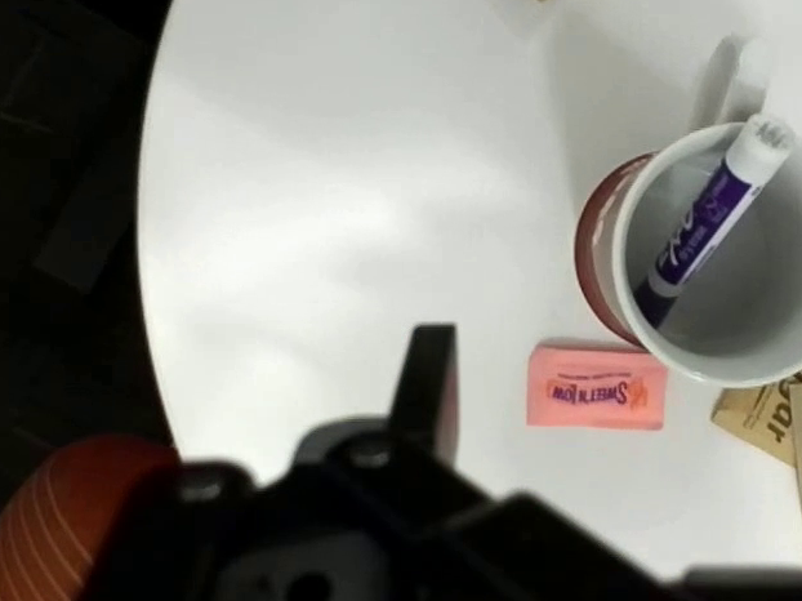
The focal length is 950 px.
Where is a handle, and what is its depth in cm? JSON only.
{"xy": [751, 56], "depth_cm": 34.2}
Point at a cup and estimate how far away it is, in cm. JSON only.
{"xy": [762, 307], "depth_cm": 39.3}
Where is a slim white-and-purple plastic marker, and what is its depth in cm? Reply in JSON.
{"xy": [762, 146], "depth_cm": 31.9}
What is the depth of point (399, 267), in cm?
41.5
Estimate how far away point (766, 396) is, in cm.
43.2
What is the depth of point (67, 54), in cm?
111.6
